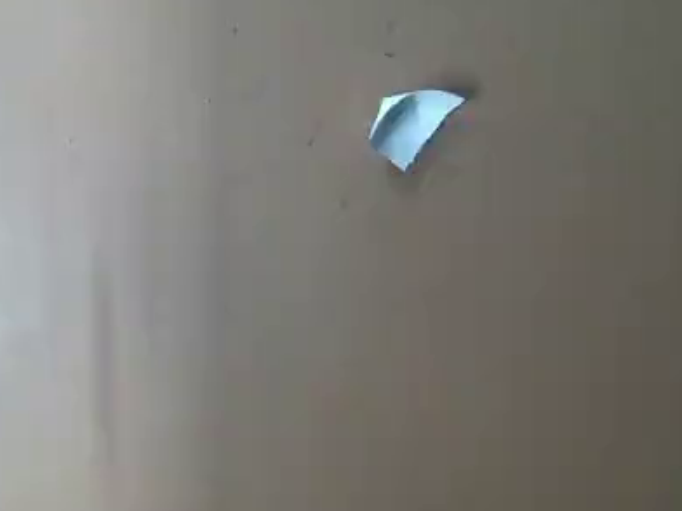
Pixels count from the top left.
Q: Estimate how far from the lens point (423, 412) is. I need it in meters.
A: 0.576 m
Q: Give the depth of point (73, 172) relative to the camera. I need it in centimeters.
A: 53.2 cm
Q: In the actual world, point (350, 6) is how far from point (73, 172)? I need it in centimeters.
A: 25.3 cm
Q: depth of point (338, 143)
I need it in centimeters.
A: 53.8 cm
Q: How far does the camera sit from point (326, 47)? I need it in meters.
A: 0.527 m
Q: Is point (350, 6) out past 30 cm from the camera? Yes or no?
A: yes
